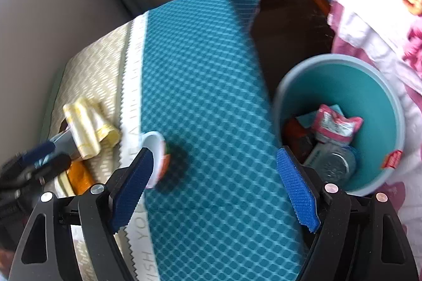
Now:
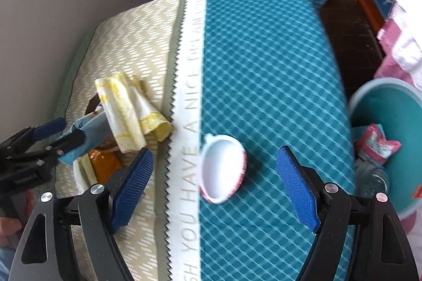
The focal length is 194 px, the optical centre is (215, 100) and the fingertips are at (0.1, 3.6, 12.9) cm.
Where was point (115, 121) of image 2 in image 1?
[78, 135]
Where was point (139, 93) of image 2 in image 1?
[96, 112]
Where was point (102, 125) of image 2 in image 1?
[70, 140]
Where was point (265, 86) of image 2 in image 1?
[188, 88]
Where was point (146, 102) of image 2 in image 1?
[101, 118]
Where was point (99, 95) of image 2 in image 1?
[66, 117]
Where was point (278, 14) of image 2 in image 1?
[201, 24]
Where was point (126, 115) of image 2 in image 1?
[86, 129]
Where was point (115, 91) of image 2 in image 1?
[78, 113]
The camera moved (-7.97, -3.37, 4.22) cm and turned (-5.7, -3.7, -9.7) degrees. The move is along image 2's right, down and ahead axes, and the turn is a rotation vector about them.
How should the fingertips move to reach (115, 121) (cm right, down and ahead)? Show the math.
Same point in image 1: (78, 135)
Lens distortion: noticeable, but triangulation still works here
Corrected for the turn = (78, 135) rotated by (5.7, 3.7, 9.7) degrees = (95, 93)
Parallax in y = 93 - 121 = -28 px
Pixels from centre = 93 - 100 = -7 px
Depth = (focal length * move down - pixels from centre * move ahead) / parallax = (194 * (-3.37) - (-7) * 4.22) / (-28) = (-653.78 - (-29.54)) / (-28) = -624.24 / (-28) = 22.3 cm
Right of the camera ≈ -12.7 cm
Down from the camera ≈ 2.7 cm
Offset = (right, down, depth) - fingertips = (-12.7, 2.7, 22.3) - (0.1, 3.6, 12.9) = (-12.8, -0.9, 9.4) cm
Between the fingers? no
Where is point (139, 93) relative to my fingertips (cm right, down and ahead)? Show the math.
Same point in image 1: (96, 112)
Lens distortion: too large to triangulate
Depth ≈ 26.1 cm
Right of the camera ≈ -10.8 cm
Down from the camera ≈ -0.9 cm
Offset = (right, down, depth) - fingertips = (-10.8, -0.9, 26.1) - (0.1, 3.6, 12.9) = (-10.9, -4.5, 13.2) cm
Between the fingers? no
